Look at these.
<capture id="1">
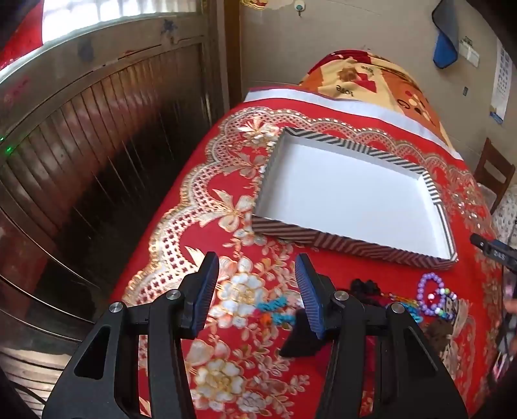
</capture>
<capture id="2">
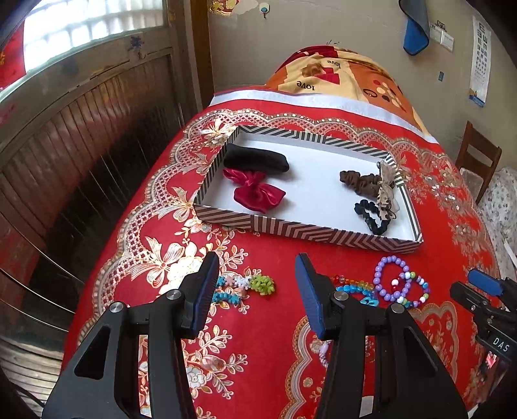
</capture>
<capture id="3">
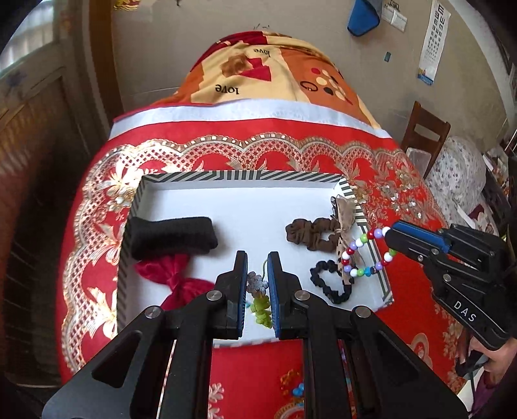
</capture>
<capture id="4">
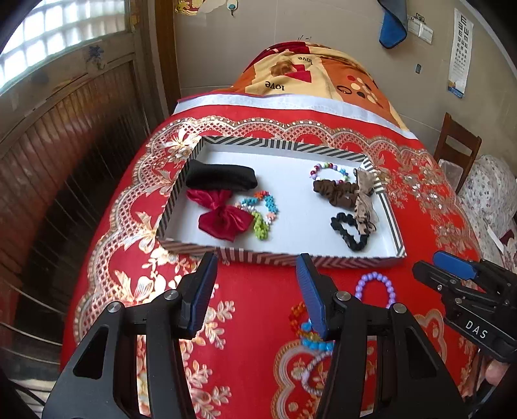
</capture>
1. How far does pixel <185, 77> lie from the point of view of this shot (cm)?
Maybe 63.3 centimeters.
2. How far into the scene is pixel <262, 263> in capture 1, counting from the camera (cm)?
I'd estimate 23.0 centimeters.
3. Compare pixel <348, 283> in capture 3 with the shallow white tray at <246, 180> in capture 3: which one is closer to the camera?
That's pixel <348, 283> in capture 3.
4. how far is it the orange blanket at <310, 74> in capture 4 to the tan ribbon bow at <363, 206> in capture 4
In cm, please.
That's roughly 42.6 centimeters.
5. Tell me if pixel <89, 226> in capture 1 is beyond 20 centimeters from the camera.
yes
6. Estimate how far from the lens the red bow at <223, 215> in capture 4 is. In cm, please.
About 25.6 centimeters from the camera.
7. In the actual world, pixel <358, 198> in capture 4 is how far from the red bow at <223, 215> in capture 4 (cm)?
Approximately 20.6 centimeters.
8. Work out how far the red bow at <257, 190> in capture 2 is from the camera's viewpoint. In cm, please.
It's roughly 28.4 centimeters from the lens.
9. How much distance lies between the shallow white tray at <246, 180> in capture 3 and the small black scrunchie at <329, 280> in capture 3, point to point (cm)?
It's about 19.0 centimeters.
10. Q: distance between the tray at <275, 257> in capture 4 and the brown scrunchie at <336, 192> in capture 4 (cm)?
Estimated: 15.2 centimeters.
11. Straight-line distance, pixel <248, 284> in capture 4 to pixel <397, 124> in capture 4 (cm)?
I get 63.5 centimeters.
